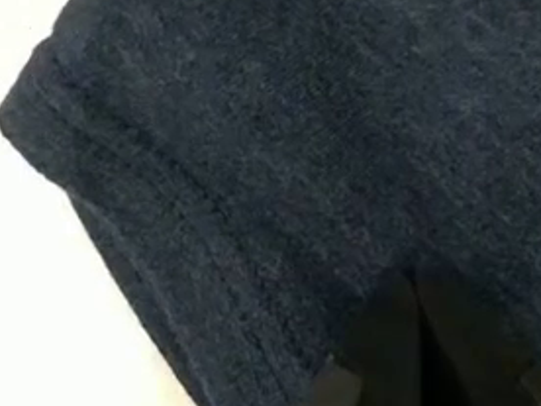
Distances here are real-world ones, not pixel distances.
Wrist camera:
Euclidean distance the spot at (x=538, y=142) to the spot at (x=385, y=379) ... 5.5 cm
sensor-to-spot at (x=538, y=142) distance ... 10.1 cm
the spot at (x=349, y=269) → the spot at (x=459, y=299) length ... 2.3 cm
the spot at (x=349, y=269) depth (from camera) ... 10.9 cm
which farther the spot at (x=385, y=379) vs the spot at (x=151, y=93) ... the spot at (x=151, y=93)
